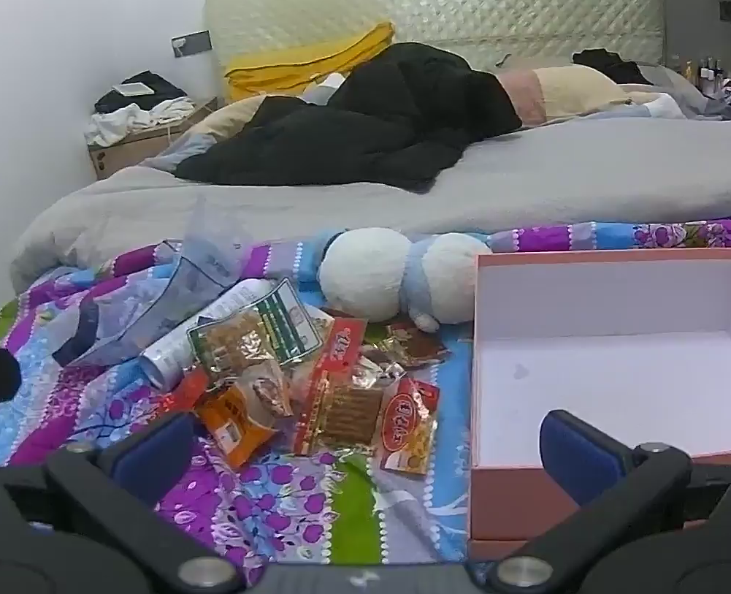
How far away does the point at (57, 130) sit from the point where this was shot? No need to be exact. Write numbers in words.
one hundred sixty-six centimetres
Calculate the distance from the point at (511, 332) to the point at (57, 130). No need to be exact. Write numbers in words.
one hundred seventy-six centimetres
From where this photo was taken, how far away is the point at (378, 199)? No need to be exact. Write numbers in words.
ninety-four centimetres
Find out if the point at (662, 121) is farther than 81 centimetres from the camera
yes
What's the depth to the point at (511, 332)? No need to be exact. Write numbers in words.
sixty-four centimetres
